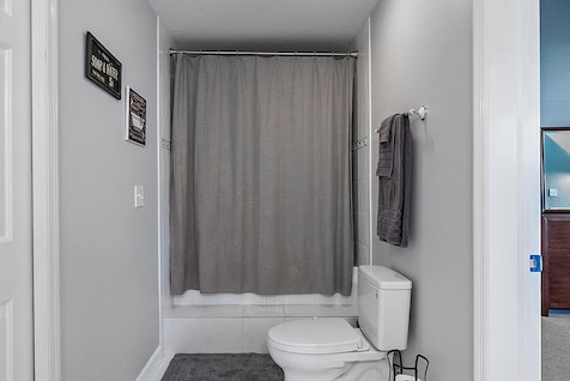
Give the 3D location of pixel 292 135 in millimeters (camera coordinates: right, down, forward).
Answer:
(57, -425, 3282)

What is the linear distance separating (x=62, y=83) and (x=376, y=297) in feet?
5.36

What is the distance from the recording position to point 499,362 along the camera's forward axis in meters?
1.40

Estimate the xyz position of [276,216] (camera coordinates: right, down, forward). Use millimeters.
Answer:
(-74, 201, 3283)

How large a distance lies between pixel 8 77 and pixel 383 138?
1.66 m

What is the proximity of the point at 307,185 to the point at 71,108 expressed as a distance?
6.70 ft

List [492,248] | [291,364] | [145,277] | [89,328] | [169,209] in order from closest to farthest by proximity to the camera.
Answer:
1. [492,248]
2. [89,328]
3. [291,364]
4. [145,277]
5. [169,209]

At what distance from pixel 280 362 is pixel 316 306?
123cm

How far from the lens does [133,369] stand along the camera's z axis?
2.22 meters

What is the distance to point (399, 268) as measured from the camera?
223cm

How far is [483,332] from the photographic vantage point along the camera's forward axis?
4.62 feet

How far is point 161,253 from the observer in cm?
283

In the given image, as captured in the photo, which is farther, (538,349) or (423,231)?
(423,231)

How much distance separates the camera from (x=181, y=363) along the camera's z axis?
2.74 meters

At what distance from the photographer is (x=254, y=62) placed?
3.25m

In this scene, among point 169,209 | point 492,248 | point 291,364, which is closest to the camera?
point 492,248

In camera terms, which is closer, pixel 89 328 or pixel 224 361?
pixel 89 328

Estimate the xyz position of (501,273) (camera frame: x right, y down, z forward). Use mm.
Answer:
(699, 270, 1404)

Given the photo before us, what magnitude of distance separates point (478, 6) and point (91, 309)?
1812 mm

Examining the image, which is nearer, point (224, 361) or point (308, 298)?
point (224, 361)

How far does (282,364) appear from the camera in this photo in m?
2.12

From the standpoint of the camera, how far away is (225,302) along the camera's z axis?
3295 millimetres

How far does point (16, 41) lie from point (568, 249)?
4257mm
